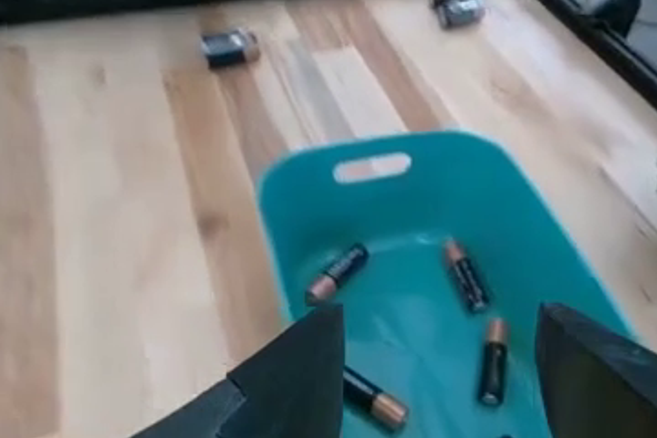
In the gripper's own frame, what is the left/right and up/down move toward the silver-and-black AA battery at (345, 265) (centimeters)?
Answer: It's 3.1 cm left and 9.1 cm down in the gripper's frame.
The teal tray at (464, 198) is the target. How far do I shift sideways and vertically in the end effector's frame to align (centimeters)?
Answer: In the tool frame, pointing the fingers straight at the teal tray at (464, 198) calls for a shift of 4.2 cm right and 5.5 cm down.
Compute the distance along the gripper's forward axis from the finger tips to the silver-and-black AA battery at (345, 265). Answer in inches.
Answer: Still 9.1 in.
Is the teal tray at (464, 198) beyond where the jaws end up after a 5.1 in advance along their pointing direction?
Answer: Yes.
